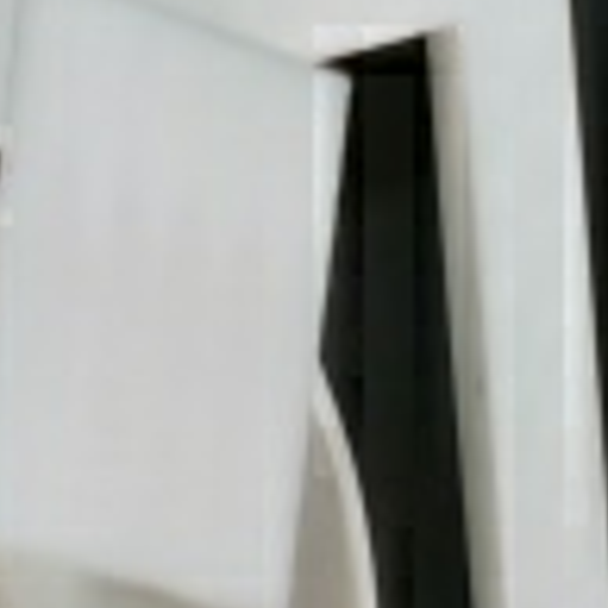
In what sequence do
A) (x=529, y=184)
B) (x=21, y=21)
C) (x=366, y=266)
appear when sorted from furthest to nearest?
1. (x=366, y=266)
2. (x=529, y=184)
3. (x=21, y=21)

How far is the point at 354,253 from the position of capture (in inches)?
7.83

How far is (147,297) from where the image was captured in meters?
0.11

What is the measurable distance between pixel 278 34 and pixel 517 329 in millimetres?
51

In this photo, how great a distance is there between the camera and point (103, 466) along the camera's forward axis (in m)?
0.10

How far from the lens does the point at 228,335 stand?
0.11 meters

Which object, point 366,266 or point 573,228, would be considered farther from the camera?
point 366,266

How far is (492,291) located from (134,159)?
85 millimetres

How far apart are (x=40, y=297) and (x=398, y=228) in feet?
0.34

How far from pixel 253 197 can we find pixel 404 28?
0.224 ft

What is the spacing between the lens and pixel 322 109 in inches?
4.18

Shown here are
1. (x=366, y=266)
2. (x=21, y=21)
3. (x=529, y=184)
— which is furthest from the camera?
(x=366, y=266)

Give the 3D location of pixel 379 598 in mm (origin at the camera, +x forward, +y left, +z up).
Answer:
(206, -16, -34)

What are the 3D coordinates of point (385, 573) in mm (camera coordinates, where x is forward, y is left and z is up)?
(206, -17, -31)

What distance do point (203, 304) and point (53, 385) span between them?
0.053ft

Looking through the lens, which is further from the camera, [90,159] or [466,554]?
[466,554]

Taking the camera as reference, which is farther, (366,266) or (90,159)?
(366,266)

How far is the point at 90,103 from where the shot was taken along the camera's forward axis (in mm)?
105

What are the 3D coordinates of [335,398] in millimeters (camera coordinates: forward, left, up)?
(201, -6, -11)

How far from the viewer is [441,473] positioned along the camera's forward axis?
0.672 feet

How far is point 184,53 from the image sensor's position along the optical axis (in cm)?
10.5

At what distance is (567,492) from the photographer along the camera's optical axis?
177mm
